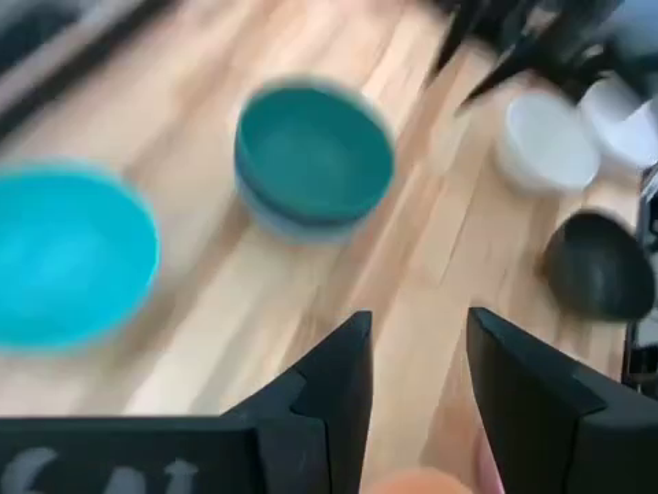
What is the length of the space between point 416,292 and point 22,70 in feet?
1.497

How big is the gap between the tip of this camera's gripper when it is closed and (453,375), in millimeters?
402

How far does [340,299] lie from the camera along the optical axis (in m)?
0.474

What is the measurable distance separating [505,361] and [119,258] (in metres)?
0.394

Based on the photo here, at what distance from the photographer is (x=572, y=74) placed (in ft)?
2.306

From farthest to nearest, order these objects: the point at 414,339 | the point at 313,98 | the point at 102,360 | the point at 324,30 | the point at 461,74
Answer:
the point at 461,74 → the point at 324,30 → the point at 414,339 → the point at 313,98 → the point at 102,360

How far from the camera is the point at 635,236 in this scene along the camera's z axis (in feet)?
1.759

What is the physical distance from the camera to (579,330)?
1.785 ft

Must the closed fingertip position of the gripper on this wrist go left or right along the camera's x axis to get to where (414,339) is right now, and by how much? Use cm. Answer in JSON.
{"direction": "right", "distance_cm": 7.2}

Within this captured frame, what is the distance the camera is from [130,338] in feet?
1.339

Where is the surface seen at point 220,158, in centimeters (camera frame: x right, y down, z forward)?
(-11.7, -9.7, 50.2)

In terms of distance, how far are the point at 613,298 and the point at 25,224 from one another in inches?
25.08

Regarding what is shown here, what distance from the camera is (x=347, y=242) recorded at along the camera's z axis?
1.653 feet

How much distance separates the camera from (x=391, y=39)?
0.658 meters

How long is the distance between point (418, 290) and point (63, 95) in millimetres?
425

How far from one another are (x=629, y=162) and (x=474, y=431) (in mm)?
447

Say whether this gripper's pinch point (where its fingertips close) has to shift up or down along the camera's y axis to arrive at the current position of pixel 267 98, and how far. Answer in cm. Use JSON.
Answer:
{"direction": "up", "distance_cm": 15.8}

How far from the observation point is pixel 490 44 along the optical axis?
72.3cm

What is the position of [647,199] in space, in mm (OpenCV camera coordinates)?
(534, -80, 688)

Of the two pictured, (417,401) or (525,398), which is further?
(417,401)

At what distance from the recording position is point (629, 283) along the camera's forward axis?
53.2cm

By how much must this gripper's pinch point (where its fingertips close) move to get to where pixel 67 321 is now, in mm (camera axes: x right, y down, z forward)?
(-222, 37, 255)

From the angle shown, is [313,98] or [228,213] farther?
[228,213]

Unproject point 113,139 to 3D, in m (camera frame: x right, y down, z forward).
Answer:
(-0.218, -0.110, 0.478)

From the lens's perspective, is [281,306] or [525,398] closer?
[525,398]

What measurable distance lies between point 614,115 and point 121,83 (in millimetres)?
696

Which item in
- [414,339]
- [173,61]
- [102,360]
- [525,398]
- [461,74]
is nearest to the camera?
[525,398]
